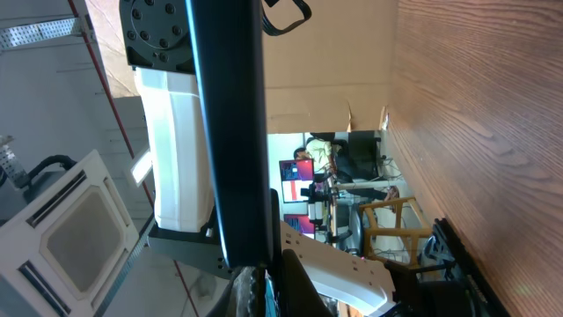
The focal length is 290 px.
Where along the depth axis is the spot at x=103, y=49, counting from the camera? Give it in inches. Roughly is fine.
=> 30 inches.
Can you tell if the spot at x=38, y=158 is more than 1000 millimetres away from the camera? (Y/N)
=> Y.
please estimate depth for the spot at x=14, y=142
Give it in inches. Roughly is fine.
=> 88 inches.
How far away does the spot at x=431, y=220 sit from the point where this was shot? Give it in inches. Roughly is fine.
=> 22 inches.
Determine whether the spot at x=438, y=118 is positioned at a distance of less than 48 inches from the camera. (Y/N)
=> Y.
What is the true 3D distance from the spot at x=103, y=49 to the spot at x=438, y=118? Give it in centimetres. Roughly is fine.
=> 84 centimetres.
